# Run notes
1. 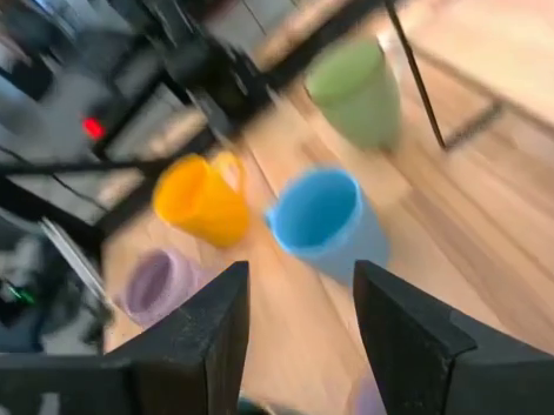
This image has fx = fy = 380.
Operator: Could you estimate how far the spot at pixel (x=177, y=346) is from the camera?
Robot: 6.0 centimetres.
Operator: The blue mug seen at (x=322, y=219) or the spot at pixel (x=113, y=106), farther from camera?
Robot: The spot at pixel (x=113, y=106).
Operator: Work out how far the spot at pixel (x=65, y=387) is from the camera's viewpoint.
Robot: 3.5 centimetres.
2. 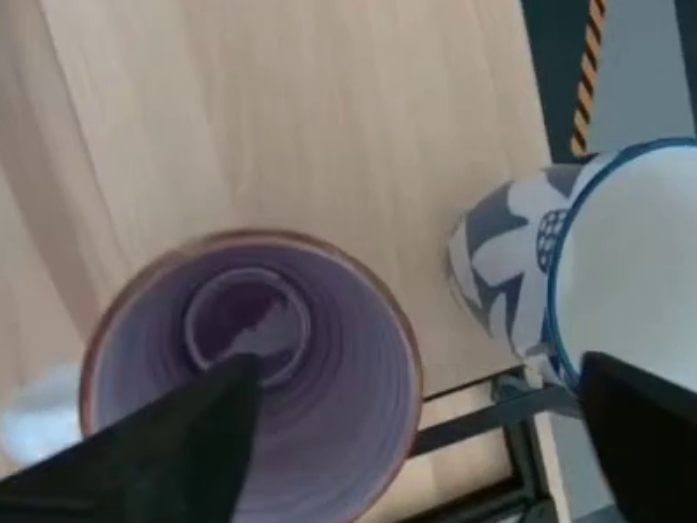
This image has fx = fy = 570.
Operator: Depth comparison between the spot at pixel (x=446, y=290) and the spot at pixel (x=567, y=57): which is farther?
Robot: The spot at pixel (x=567, y=57).
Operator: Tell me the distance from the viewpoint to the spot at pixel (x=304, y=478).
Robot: 16.3 centimetres.
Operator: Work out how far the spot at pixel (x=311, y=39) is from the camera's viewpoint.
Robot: 24.0 centimetres.
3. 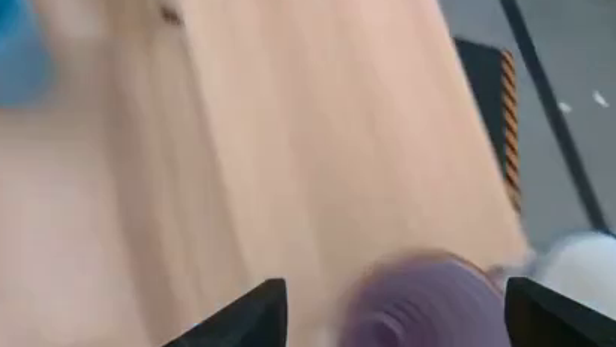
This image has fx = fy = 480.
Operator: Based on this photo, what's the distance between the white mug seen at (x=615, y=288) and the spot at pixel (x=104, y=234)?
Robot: 38.0 centimetres.
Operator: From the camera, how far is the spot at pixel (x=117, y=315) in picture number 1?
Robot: 57.7 centimetres.
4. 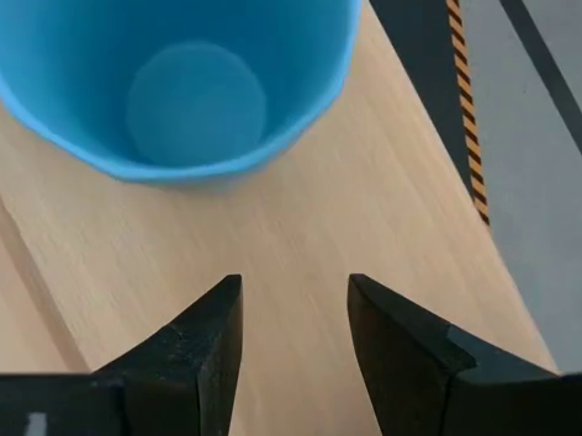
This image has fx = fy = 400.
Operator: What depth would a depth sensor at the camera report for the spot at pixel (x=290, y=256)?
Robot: 18.7 centimetres.
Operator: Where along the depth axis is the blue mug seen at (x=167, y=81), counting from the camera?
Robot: 18.3 centimetres.
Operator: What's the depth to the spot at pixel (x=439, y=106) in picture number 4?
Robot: 128.4 centimetres.
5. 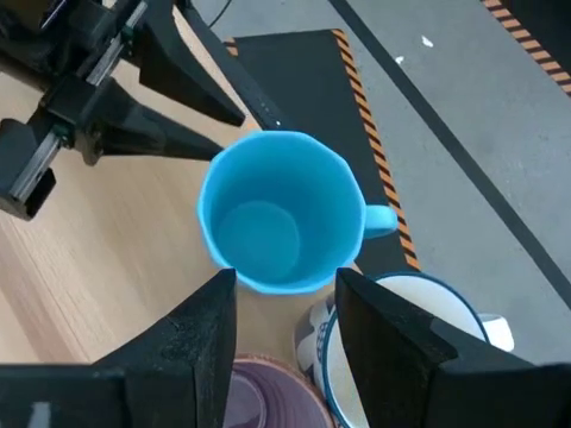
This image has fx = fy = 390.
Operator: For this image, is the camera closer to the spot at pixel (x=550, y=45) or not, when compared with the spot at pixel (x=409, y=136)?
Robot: Nope.
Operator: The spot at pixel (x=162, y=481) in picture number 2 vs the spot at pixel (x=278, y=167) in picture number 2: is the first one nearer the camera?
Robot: Yep.
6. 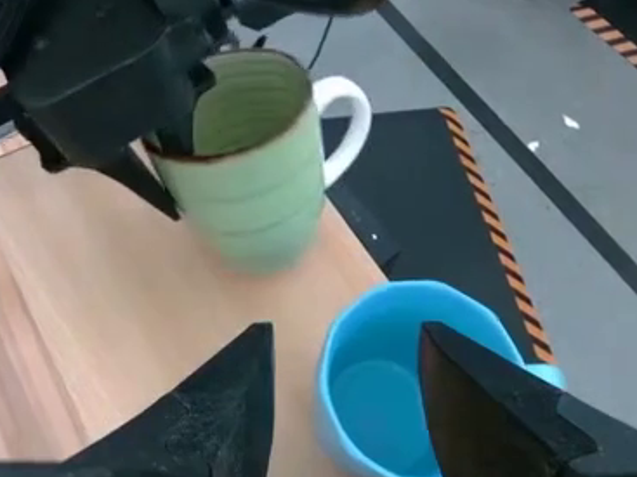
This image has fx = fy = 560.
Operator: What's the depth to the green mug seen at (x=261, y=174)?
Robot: 26.2 centimetres.
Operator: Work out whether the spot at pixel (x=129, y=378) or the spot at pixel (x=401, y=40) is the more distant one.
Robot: The spot at pixel (x=401, y=40).
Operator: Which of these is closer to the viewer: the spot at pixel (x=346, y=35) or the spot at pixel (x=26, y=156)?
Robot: The spot at pixel (x=26, y=156).
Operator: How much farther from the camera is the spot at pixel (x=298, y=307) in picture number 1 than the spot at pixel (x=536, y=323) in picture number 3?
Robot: 32.3 centimetres.
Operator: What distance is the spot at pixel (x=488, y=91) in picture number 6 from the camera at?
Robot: 180.7 centimetres.
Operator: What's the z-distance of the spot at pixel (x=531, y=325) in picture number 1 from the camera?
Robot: 28.7 centimetres.
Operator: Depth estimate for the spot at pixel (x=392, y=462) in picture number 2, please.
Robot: 15.1 centimetres.
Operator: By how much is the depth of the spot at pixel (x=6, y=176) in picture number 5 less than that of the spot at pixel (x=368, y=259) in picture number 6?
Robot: 21.0 centimetres.
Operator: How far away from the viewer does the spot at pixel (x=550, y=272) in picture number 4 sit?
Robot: 131.4 centimetres.
